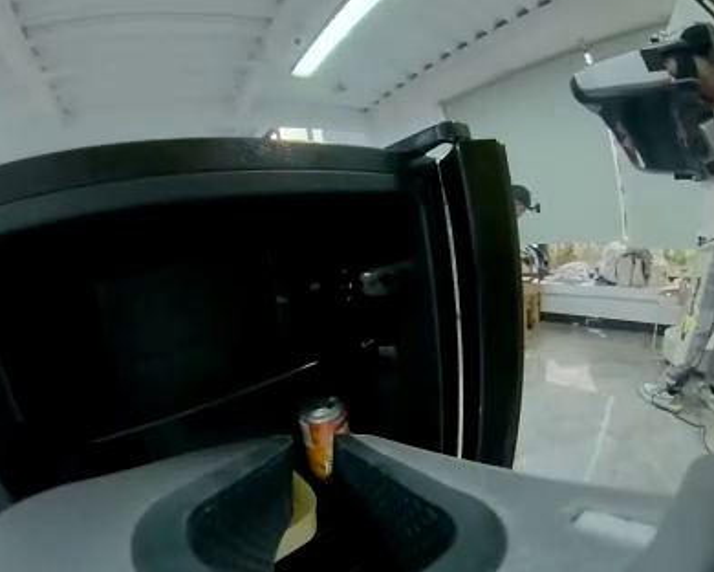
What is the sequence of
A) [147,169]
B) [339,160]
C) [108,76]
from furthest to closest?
[108,76]
[339,160]
[147,169]

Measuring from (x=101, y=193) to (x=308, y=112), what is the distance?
390.5 cm

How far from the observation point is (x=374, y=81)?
9.730ft

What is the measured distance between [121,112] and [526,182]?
437.6 centimetres

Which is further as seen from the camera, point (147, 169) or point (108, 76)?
point (108, 76)

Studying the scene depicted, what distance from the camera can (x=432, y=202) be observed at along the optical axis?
214 mm

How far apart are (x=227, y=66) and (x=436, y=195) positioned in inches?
119.28

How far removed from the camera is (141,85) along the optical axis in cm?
182.5

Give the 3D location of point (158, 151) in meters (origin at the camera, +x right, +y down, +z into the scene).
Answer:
(-0.088, -0.063, 0.099)

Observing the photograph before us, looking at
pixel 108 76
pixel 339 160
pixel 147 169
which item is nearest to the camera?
pixel 147 169

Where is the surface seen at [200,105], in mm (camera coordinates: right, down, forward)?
(-1689, -2061, 2491)

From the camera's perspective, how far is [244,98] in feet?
8.034

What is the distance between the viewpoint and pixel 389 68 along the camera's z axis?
2.738m

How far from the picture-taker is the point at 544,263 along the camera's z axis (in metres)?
2.442

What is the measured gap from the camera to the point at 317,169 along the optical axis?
15.1cm

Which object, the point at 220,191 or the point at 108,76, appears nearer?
the point at 220,191

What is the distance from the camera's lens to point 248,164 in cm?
12.7

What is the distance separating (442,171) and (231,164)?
159 millimetres

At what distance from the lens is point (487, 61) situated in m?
2.357

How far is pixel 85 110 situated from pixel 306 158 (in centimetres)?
352.3

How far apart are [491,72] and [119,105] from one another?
3867 millimetres

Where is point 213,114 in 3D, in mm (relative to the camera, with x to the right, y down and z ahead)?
(-1577, -1985, 2609)
